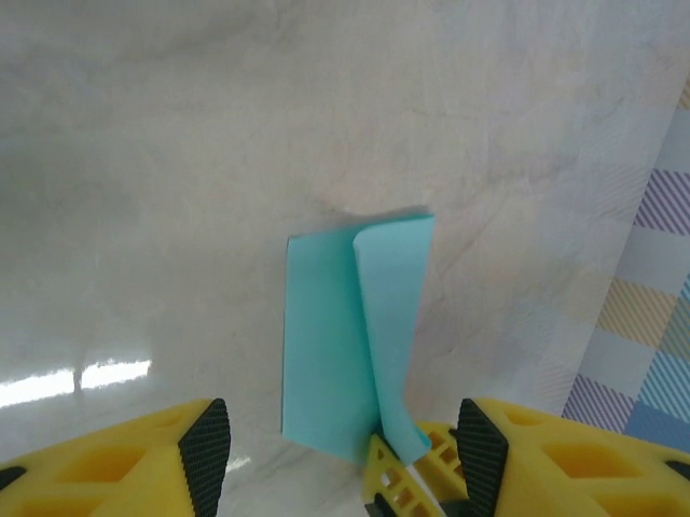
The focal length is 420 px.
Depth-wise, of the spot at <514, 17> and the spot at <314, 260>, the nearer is the spot at <314, 260>.
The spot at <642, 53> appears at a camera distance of 39.3 cm.
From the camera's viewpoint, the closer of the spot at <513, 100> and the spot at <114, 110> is the spot at <114, 110>.
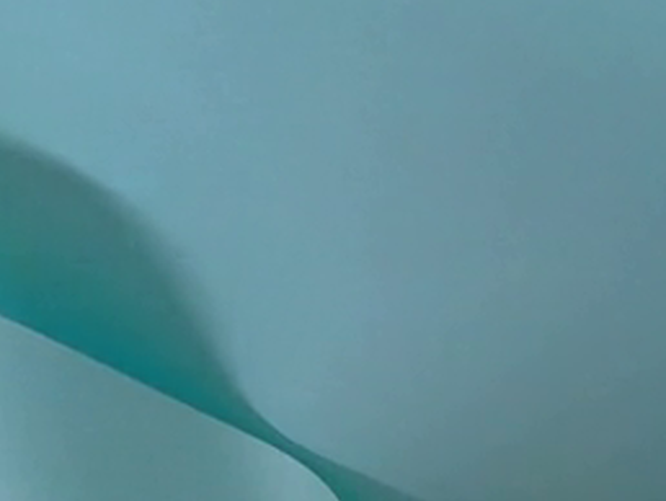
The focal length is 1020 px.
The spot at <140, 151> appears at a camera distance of 10.2 cm.
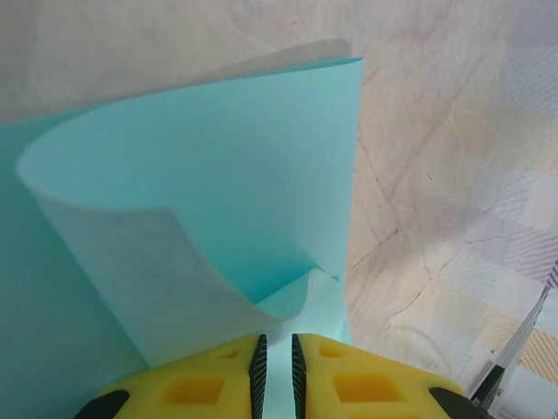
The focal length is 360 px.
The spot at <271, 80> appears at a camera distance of 6.7 cm.
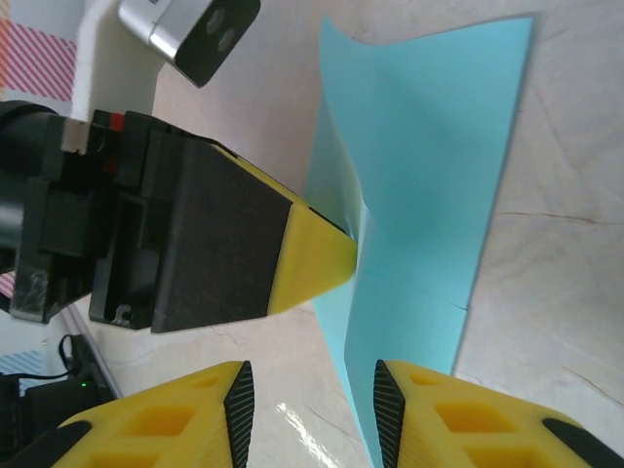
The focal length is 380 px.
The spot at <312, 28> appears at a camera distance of 19.3 cm.
